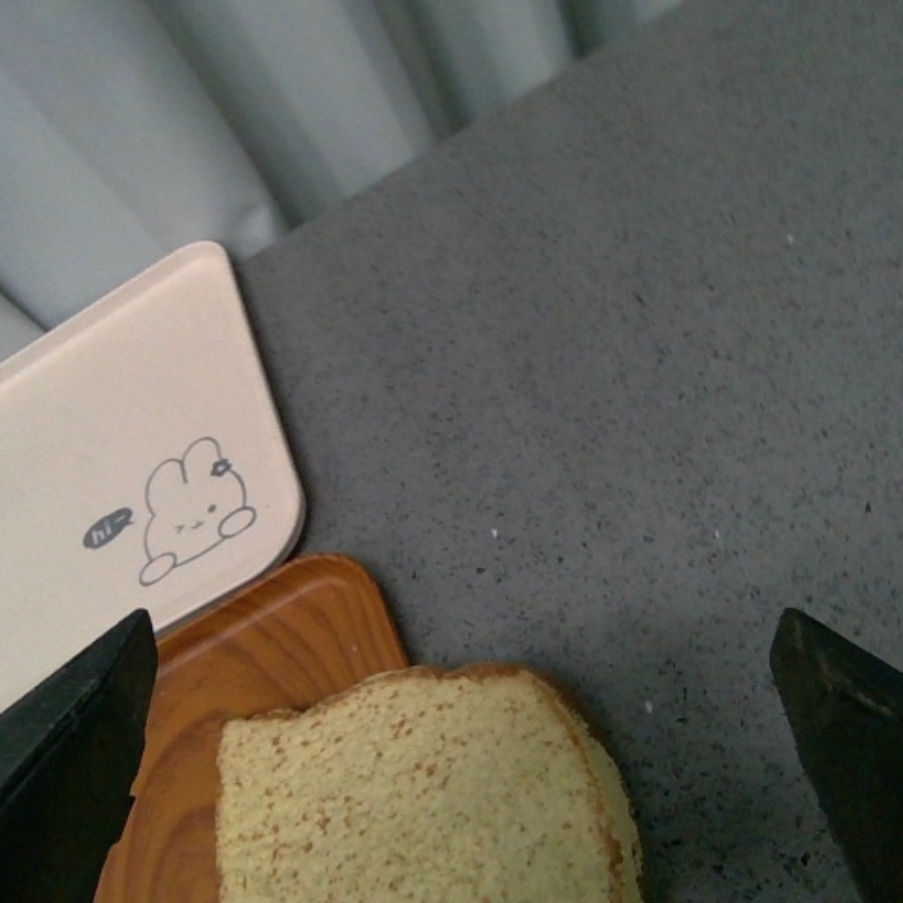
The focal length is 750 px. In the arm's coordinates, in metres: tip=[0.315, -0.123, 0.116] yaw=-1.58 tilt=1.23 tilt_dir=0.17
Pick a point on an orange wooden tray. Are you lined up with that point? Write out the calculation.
Orange wooden tray: at (307, 631)
Where the gripper would land if it went straight down: (641, 830)
Gap right in the picture: about -0.121 m
Gap up in the picture: about 0.089 m
Picture right, in the arm's axes = (cos(yaw), sin(yaw)) = (cos(-1.58), sin(-1.58)) = (-0.009, -1.000)
Picture up, in the arm's axes = (-sin(yaw), cos(yaw)) = (1.000, -0.009)
Move = gap right * picture right + gap up * picture up = -0.121 * (-0.009, -1.000) + 0.089 * (1.000, -0.009) = (0.090, 0.120) m
New position = tip + move = (0.315, -0.123) + (0.090, 0.120) = (0.405, -0.003) m
Length of the move = sqrt(0.090^2 + 0.120^2) = 0.150 m
Lined up (within 0.02 m)? 0.150 >= 0.02, so no
